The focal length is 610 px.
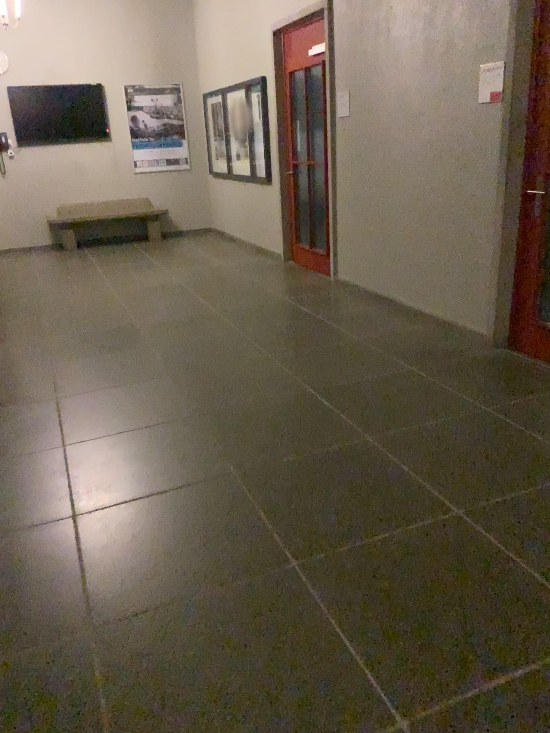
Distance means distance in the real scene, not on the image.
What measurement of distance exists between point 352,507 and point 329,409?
91 centimetres

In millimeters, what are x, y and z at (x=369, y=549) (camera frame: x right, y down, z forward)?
(340, 679, 2160)

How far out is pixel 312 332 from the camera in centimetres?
455

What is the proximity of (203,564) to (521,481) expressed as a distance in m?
1.34

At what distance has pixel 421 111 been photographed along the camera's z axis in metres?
4.30

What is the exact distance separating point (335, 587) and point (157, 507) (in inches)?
33.8

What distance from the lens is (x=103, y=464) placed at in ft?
9.37

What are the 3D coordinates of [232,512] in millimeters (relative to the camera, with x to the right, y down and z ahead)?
(-167, 616, 2432)

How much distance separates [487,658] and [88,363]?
3.23m

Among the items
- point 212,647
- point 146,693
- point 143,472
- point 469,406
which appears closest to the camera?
point 146,693

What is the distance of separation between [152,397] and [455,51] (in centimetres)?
289

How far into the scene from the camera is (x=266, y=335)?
4.55m

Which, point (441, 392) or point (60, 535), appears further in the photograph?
point (441, 392)

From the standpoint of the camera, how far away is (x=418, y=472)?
2.61 m

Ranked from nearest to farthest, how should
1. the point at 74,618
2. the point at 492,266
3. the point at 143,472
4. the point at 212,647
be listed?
the point at 212,647 < the point at 74,618 < the point at 143,472 < the point at 492,266

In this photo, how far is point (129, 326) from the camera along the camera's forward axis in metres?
4.97

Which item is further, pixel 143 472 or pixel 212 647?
pixel 143 472

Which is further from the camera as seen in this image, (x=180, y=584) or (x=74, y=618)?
(x=180, y=584)

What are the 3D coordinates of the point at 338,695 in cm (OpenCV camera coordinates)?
(17, 89, 161)

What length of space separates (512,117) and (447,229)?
0.90 m

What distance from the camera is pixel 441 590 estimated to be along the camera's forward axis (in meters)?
1.95

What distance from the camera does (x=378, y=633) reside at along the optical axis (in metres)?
1.79

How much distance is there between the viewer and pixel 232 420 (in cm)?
321
